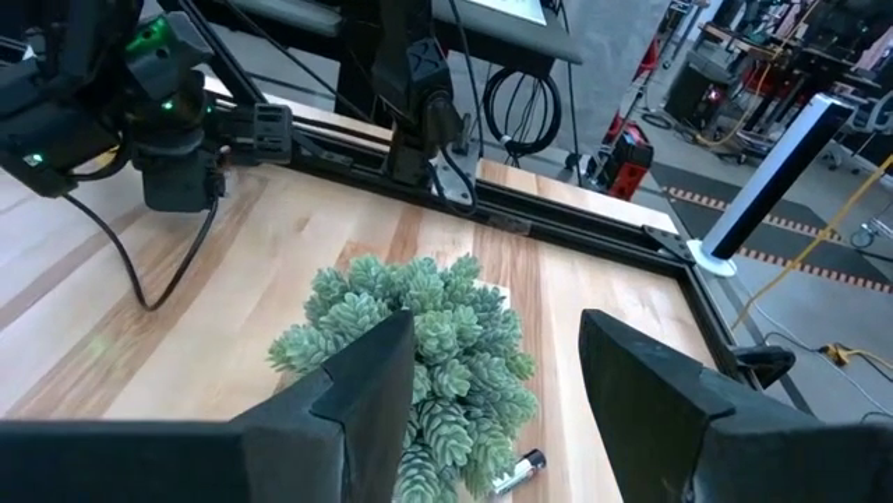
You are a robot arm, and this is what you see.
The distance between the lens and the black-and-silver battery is 31.2 cm.
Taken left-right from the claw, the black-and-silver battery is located 4.5 cm to the right.
